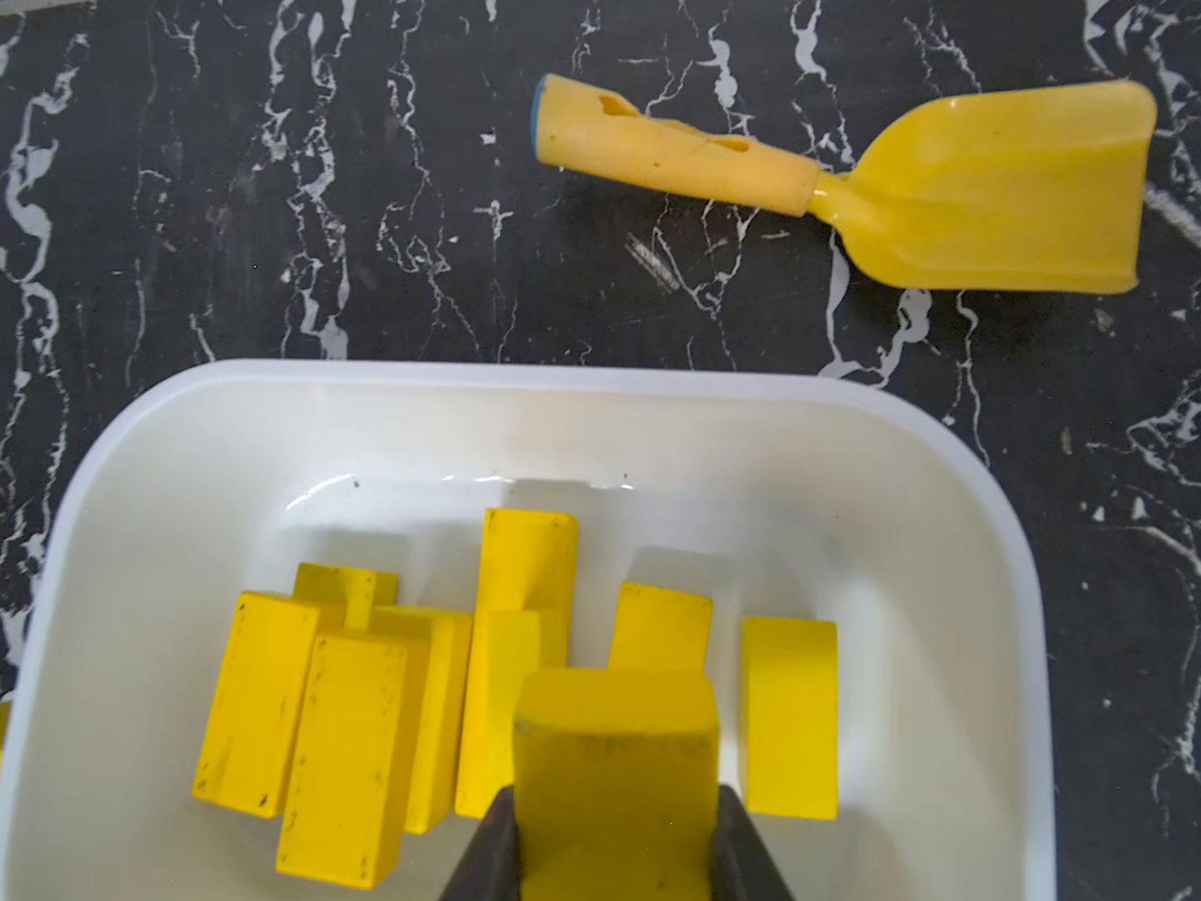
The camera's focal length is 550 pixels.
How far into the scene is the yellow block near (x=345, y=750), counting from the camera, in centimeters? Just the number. 15.2
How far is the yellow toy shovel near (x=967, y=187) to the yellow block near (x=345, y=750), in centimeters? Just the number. 25.8
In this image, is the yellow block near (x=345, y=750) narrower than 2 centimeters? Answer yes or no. no
